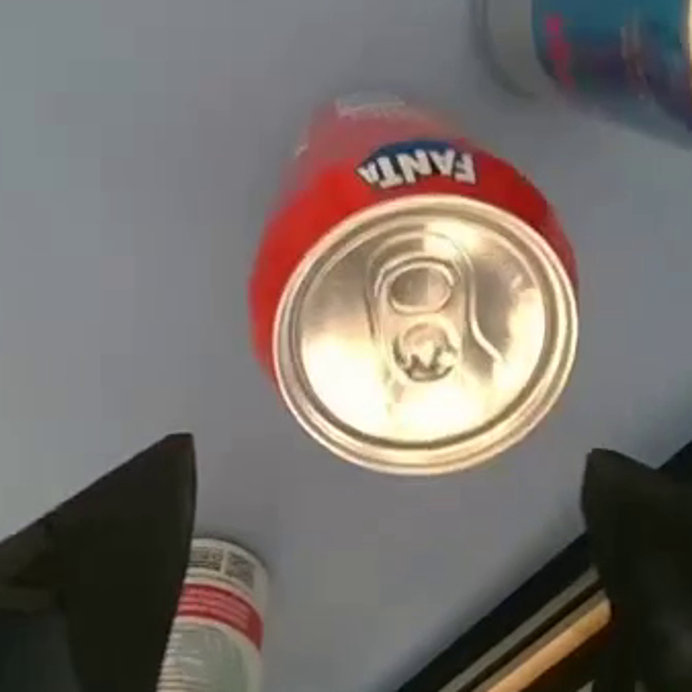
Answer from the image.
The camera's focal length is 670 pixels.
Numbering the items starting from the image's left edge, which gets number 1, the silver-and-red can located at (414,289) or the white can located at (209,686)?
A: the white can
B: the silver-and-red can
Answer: A
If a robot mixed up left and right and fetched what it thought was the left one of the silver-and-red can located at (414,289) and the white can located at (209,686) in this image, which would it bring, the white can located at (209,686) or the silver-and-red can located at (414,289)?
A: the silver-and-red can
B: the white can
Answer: A
